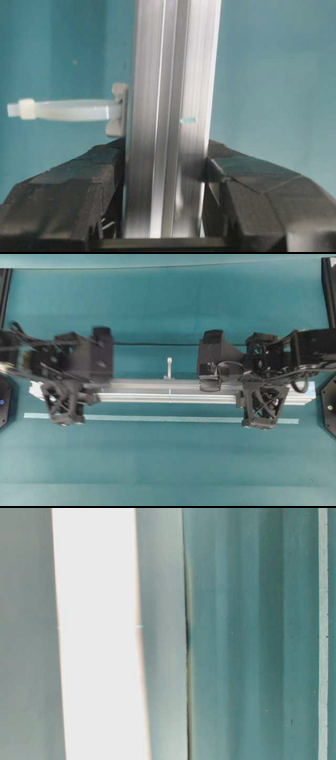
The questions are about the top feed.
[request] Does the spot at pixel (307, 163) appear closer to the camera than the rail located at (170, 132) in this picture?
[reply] nope
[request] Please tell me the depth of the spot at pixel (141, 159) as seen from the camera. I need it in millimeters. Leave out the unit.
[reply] 117
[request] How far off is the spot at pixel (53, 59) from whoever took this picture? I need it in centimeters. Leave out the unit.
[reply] 32.5
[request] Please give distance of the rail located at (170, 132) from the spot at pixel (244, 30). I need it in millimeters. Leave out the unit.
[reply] 244
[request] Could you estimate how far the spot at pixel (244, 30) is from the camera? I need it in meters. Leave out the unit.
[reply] 0.328
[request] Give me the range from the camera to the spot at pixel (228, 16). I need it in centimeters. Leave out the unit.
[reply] 32.5
